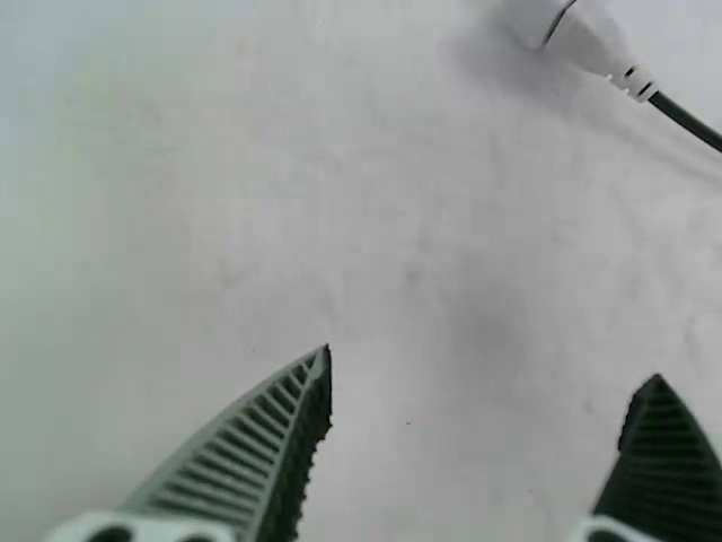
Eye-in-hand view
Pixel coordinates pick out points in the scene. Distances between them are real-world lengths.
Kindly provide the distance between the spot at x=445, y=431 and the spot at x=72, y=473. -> Roughly 0.134 m
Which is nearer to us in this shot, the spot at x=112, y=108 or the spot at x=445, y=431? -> The spot at x=445, y=431
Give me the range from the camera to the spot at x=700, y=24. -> Roughly 0.177 m
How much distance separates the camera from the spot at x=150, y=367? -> Roughly 0.185 m
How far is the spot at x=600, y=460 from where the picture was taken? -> Roughly 0.164 m
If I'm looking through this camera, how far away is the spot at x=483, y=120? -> Roughly 0.182 m
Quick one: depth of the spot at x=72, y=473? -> Roughly 0.184 m
